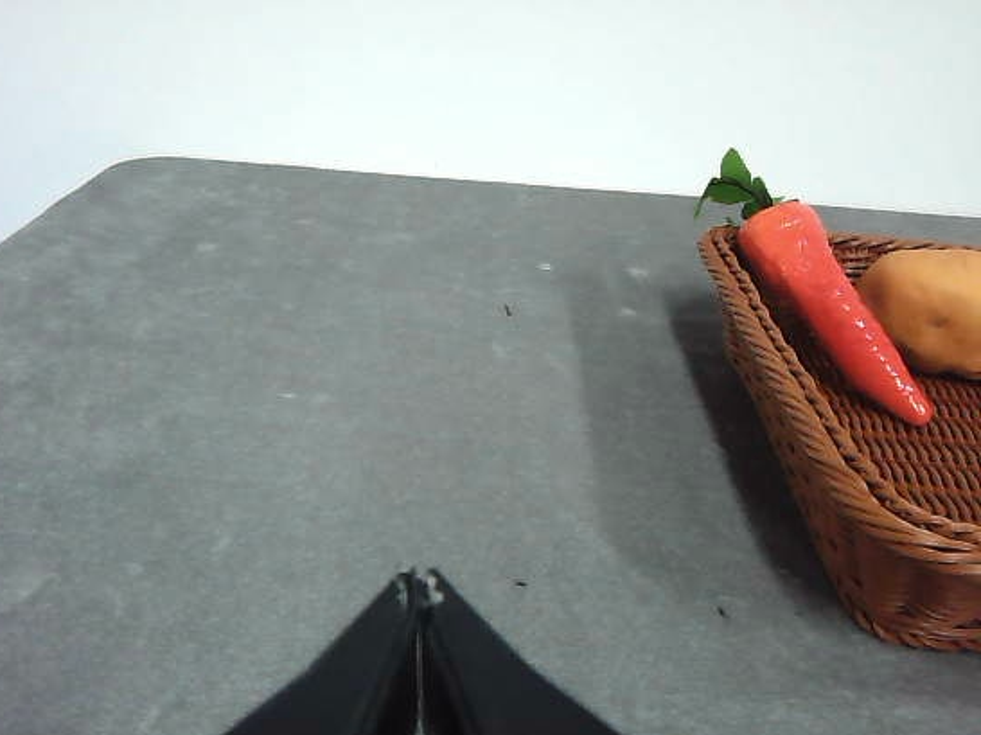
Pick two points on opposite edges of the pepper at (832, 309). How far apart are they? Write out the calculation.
Physical size ≈ 17.5 cm
Endpoints: (726, 158), (912, 423)
Size in the image = √((912 - 726)² + (423 - 158)²) = 324 px
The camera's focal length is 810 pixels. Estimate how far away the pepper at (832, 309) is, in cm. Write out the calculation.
Distance from the camera = focal length · physical size / size in the image = 810 · 17.5 / 324 = 43.8 cm
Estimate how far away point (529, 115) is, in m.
0.72
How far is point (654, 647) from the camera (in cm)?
28.5
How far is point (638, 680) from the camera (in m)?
0.27
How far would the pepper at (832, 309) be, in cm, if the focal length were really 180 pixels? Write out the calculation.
Distance from the camera = focal length · physical size / size in the image = 180 · 17.5 / 324 = 9.7 cm
